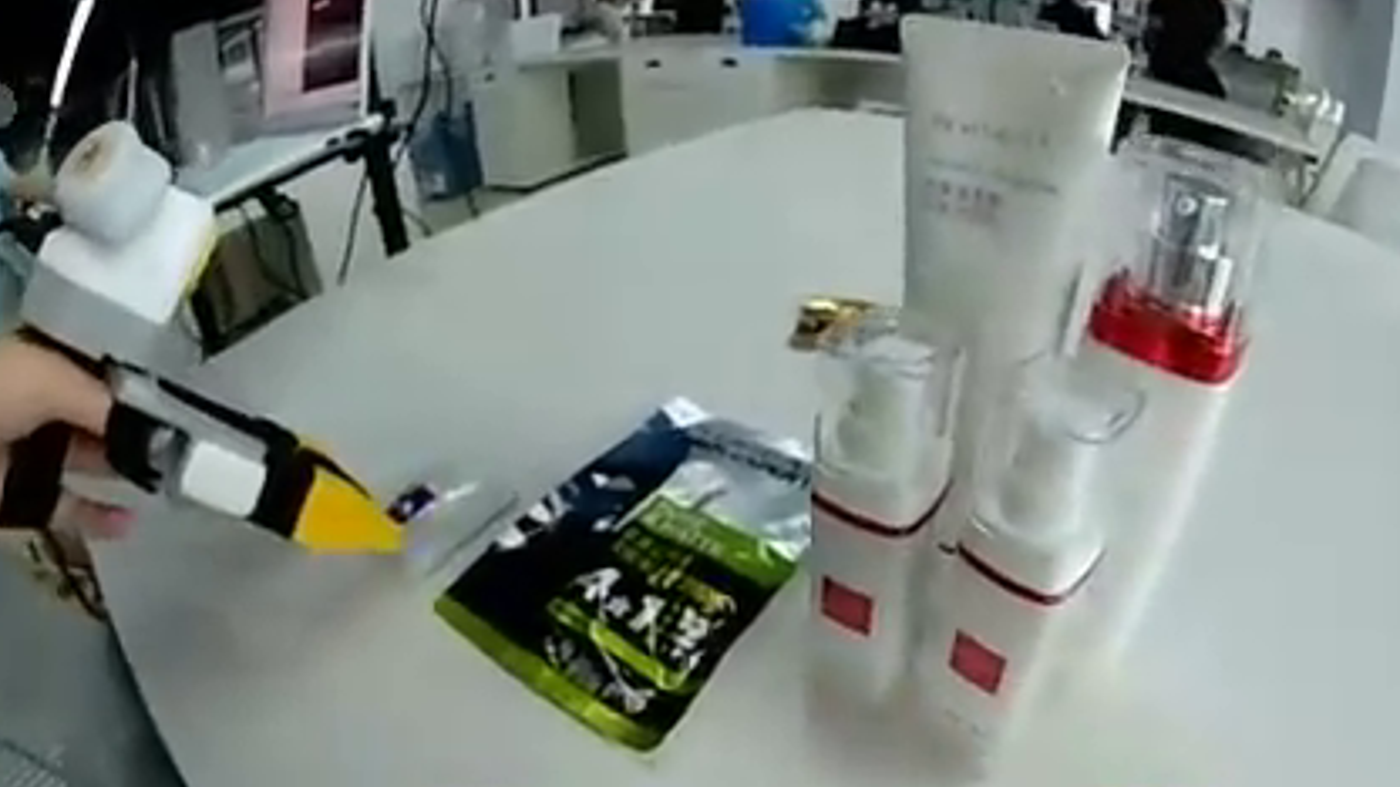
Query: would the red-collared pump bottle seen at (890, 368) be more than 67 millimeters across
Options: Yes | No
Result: No
